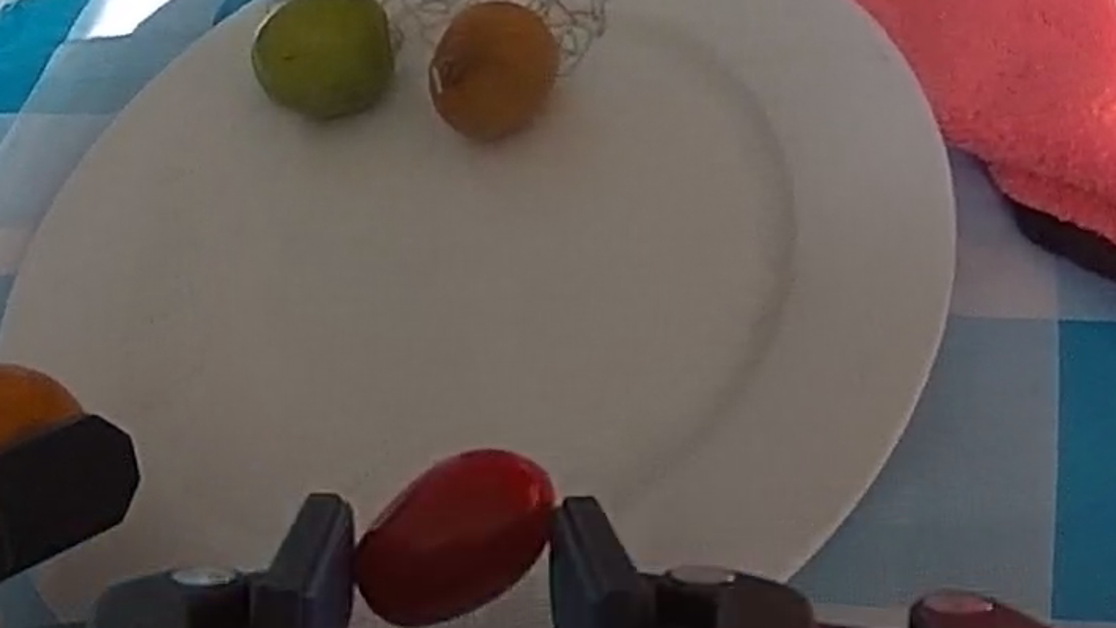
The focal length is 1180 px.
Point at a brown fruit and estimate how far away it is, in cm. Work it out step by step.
Pixel: (491, 81)
Opposite edges: (462, 132), (524, 7)
Size in the image = sqrt((524 - 462)**2 + (132 - 7)**2) = 140 px
Real size ~ 3.0 cm
Distance = focal length * real size / size in the image = 1180 * 3.0 / 140 = 25.3 cm
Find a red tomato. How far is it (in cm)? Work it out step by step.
Pixel: (464, 529)
Opposite edges: (374, 609), (539, 467)
Size in the image = sqrt((539 - 374)**2 + (609 - 467)**2) = 218 px
Real size ~ 2.5 cm
Distance = focal length * real size / size in the image = 1180 * 2.5 / 218 = 13.5 cm
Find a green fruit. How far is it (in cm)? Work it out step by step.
Pixel: (323, 52)
Opposite edges: (252, 53), (394, 53)
Size in the image = 394 - 252 = 142 px
Real size ~ 3.3 cm
Distance = focal length * real size / size in the image = 1180 * 3.3 / 142 = 27.4 cm
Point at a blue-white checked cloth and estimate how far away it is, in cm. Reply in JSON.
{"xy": [1086, 466], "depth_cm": 17.4}
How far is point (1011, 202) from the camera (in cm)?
20.2
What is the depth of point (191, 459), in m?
0.23
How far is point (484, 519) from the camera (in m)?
0.13
